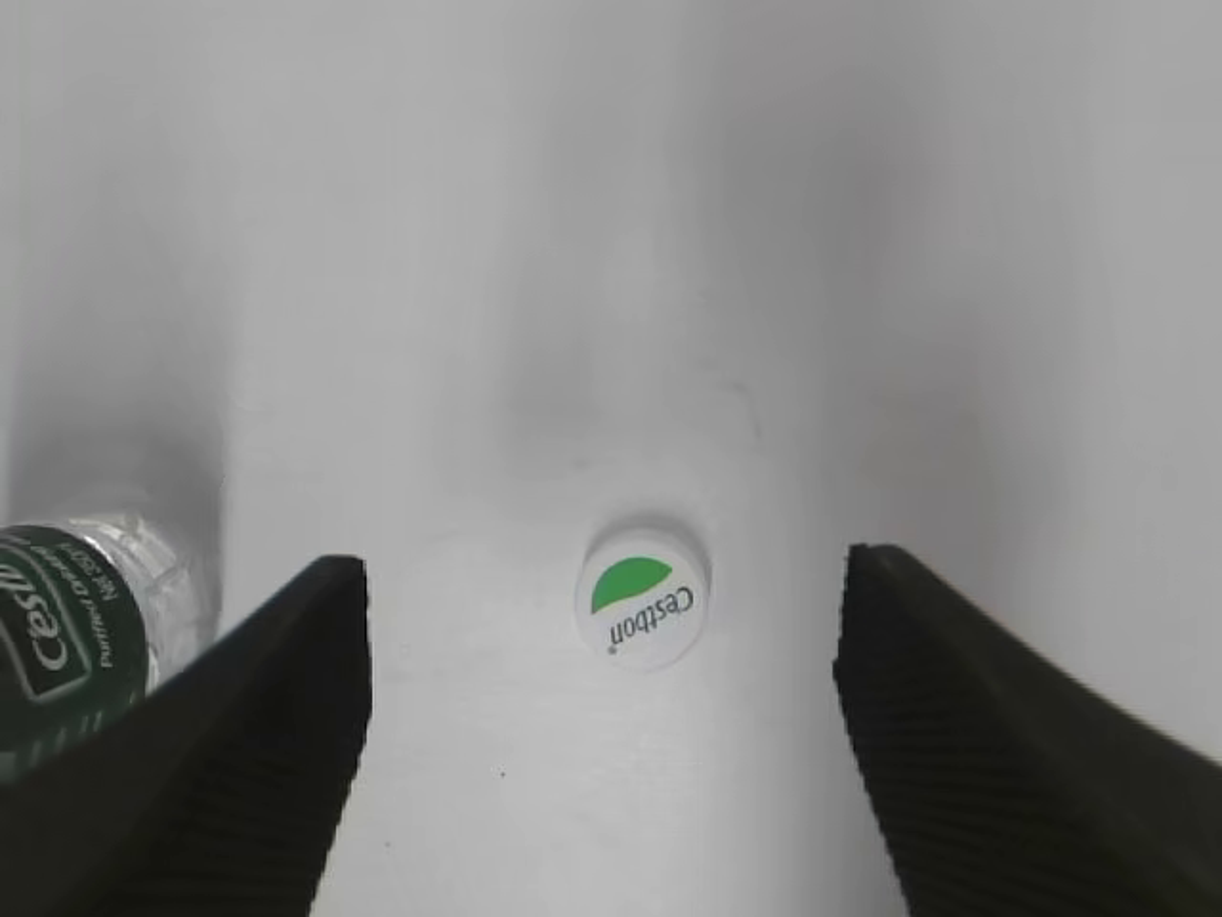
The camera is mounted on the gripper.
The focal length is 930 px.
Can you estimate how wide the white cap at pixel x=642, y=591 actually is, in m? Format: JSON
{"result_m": 0.028}
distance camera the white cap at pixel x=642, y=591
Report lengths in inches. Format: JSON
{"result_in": 7.9}
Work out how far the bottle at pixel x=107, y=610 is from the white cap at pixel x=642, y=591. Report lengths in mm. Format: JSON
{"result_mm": 109}
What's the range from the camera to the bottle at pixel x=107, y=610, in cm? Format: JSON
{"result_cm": 19.1}
